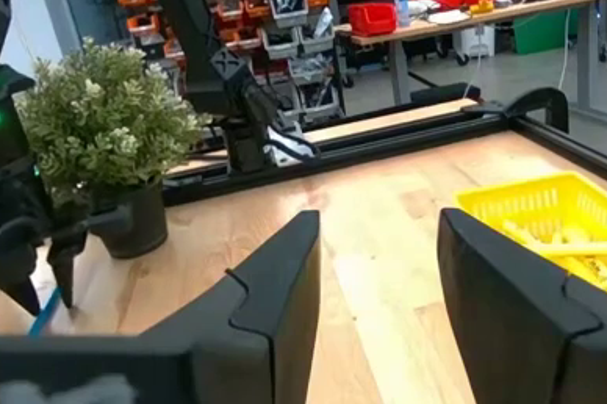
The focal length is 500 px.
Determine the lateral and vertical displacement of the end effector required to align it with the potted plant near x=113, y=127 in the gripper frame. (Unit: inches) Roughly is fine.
8 to the left / 4 down
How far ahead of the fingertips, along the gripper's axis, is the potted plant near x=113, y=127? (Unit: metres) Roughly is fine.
0.34
